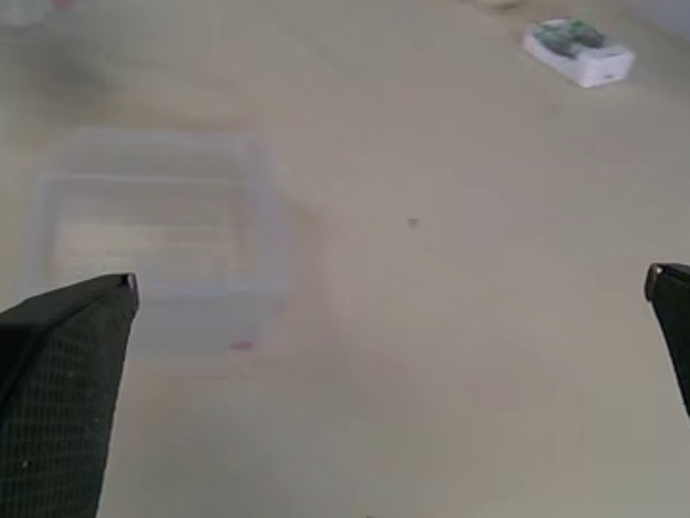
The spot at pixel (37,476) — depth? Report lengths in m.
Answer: Around 0.07 m
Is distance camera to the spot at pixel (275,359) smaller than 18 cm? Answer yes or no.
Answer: No
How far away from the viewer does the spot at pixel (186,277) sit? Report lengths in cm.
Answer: Around 34 cm
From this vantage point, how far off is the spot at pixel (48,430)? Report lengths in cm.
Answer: Around 7 cm
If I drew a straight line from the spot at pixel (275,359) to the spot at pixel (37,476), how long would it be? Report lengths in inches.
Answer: Around 10 in
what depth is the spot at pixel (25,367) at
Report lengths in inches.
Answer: Around 3 in
